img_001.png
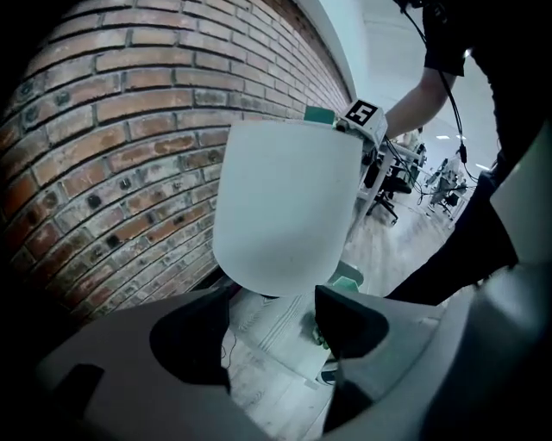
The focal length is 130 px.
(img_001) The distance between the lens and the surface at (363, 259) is 957 mm.
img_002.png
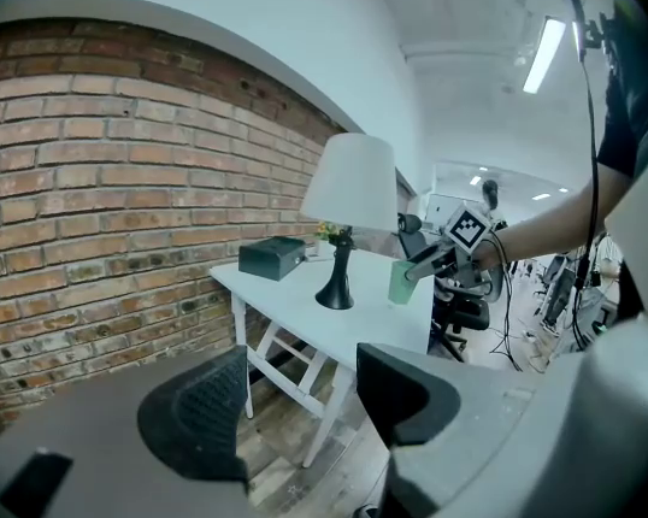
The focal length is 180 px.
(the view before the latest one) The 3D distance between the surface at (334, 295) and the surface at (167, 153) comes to 435 mm.
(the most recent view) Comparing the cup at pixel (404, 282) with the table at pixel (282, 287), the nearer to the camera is the cup.
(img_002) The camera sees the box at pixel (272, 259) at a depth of 501 mm.
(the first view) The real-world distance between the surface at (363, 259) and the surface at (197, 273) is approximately 1174 mm.
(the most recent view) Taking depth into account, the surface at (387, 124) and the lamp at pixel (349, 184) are 1270 mm apart.
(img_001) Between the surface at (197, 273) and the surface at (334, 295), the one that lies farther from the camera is the surface at (197, 273).
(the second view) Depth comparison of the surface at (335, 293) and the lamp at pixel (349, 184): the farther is the surface at (335, 293).
